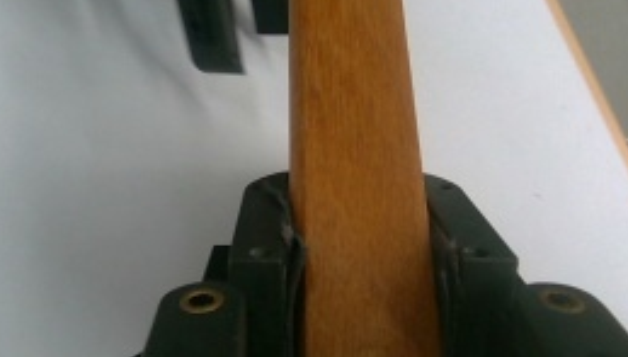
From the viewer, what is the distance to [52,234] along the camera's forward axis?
20.4 centimetres

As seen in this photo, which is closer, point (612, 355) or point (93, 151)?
point (612, 355)

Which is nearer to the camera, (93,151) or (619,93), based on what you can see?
(93,151)

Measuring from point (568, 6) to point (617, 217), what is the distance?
5.231 feet

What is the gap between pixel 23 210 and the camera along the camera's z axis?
0.203 metres

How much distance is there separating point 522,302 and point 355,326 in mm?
25

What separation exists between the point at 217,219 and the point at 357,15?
0.151 m

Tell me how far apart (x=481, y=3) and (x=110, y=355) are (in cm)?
37.7

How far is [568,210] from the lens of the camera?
0.380 metres

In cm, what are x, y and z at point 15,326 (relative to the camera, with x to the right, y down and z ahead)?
(-10.8, 5.3, 18.7)

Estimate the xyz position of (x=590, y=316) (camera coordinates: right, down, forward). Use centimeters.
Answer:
(3.6, 1.8, 6.9)

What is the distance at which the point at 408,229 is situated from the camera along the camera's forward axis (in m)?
0.090

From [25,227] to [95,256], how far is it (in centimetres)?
2.8

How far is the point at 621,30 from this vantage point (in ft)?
5.405

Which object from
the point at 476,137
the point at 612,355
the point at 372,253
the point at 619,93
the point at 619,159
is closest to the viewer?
the point at 612,355

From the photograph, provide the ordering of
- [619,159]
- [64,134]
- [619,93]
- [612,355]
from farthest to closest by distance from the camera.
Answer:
[619,93] > [619,159] > [64,134] > [612,355]

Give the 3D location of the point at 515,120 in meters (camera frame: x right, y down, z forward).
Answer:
(0.148, -0.043, 0.390)

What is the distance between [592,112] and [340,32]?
0.413 meters

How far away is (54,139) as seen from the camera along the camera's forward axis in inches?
8.63

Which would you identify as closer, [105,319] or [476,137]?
[105,319]

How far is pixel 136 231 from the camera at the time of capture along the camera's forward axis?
0.727 feet

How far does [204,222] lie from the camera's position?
238 millimetres

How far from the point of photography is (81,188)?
8.53 inches
